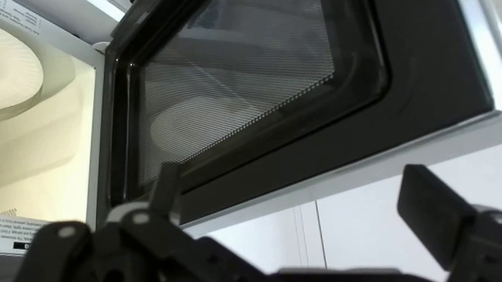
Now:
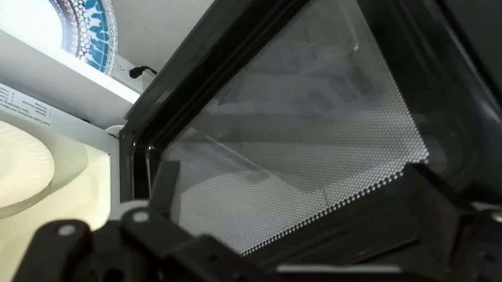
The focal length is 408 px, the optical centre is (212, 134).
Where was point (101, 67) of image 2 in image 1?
out of view
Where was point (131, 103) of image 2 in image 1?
[117, 21]
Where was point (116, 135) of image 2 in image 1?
[102, 51]
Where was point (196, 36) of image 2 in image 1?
out of view
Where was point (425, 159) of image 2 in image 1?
[330, 75]
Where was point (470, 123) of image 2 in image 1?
[358, 42]
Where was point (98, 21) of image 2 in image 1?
out of view
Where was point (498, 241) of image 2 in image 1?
on the gripper
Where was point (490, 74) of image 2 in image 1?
[376, 2]
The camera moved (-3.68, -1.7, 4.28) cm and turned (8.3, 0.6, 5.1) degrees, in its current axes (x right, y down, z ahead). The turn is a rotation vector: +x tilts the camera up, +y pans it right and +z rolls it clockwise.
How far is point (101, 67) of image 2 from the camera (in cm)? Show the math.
Match in image 1: out of view, so can't triangulate
Estimated depth ~ 90.2 cm
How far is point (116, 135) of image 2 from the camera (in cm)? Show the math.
Match in image 1: (102, 51)
Lens distortion: small
With the camera's turn undone = (102, 51) rotated by (-8.3, -0.6, -5.1) degrees = (95, 121)
Disparity in x = 95 - 116 = -21 px
Pixels from centre = 95 - 212 = -117 px
Depth = (focal length * move right - pixels from centre * move ahead) / disparity = (408 * (-3.68) - (-117) * 4.28) / (-21) = (-1501.44 - (-500.76)) / (-21) = -1000.68 / (-21) = 47.7 cm
